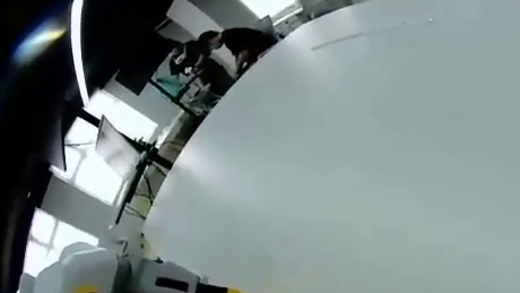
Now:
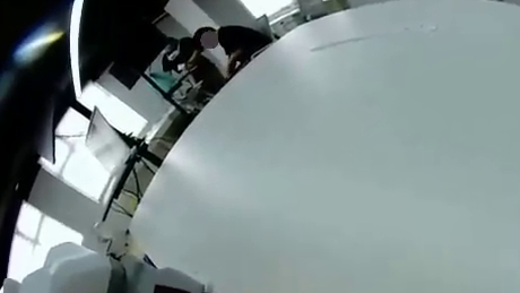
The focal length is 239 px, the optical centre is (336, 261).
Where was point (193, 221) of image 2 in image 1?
[201, 218]
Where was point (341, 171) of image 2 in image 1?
[337, 164]
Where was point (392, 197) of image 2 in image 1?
[384, 186]
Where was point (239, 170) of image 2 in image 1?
[243, 168]
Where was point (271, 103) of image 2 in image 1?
[274, 102]
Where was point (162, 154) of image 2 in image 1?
[172, 157]
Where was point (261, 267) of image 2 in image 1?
[261, 259]
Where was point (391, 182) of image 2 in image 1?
[384, 172]
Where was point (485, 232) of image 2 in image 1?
[477, 217]
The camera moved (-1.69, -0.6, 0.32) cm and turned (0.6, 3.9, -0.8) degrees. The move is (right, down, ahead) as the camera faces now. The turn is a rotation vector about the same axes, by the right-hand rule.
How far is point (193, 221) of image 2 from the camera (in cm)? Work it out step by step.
Same point in image 1: (201, 218)
Lens distortion: too large to triangulate
Depth: about 29.5 cm
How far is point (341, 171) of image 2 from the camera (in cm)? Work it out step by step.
Same point in image 1: (337, 164)
Lens distortion: too large to triangulate
Depth: about 20.1 cm
